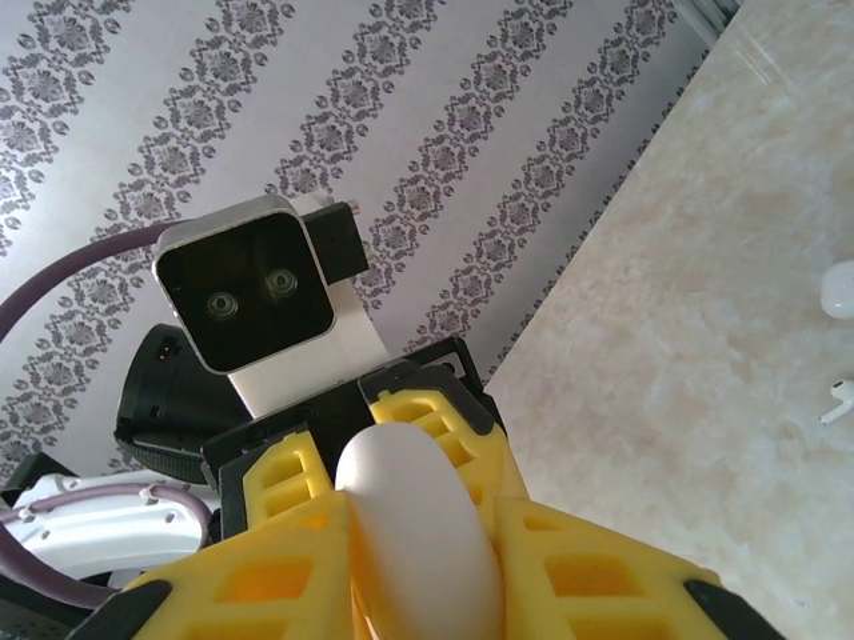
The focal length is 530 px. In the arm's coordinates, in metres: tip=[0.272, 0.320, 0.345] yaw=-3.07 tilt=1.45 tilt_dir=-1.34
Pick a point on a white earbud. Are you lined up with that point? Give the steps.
White earbud: at (843, 390)
Spot straight below the gripper: (430, 523)
Offset right in the image ~ 0.041 m
Offset up in the image ~ 0.195 m
Image right, in the arm's axes = (cos(yaw), sin(yaw)) = (cos(-3.07), sin(-3.07)) = (-0.997, -0.072)
Image up, in the arm's axes = (-sin(yaw), cos(yaw)) = (0.072, -0.997)
Move = offset right * image right + offset up * image up = 0.041 * (-0.997, -0.072) + 0.195 * (0.072, -0.997) = (-0.027, -0.197) m
New position = tip + move = (0.272, 0.320) + (-0.027, -0.197) = (0.245, 0.123) m
Distance to move = sqrt((-0.027)**2 + (-0.197)**2) = 0.199 m
Lined up (within 0.02 m)? 0.199 >= 0.02, so no
